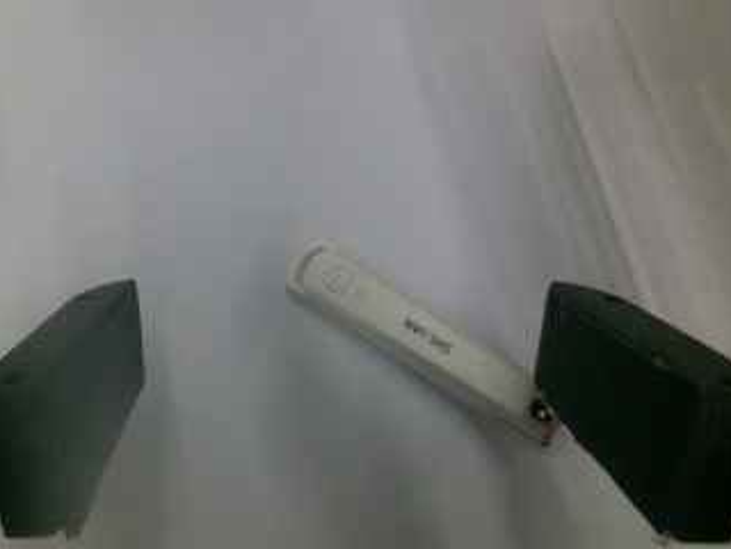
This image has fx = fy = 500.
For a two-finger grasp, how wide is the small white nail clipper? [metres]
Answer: Approx. 0.013 meters.
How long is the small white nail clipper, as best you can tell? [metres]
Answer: Approx. 0.072 meters.
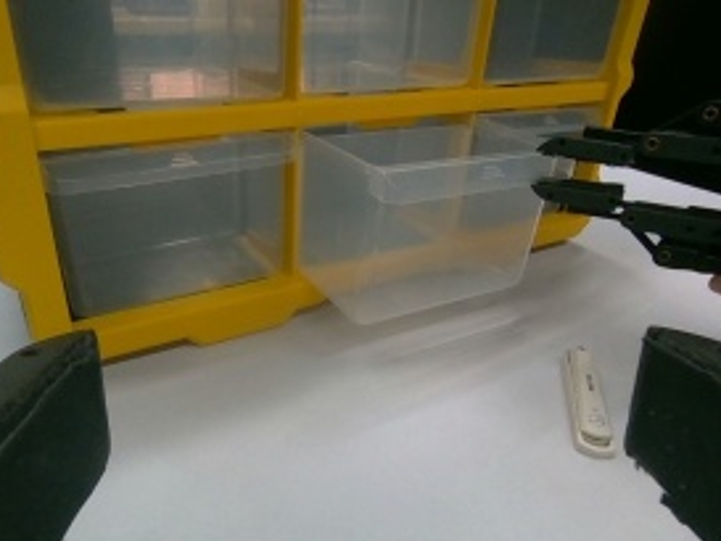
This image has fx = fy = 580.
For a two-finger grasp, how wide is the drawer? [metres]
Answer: Approx. 0.122 meters.
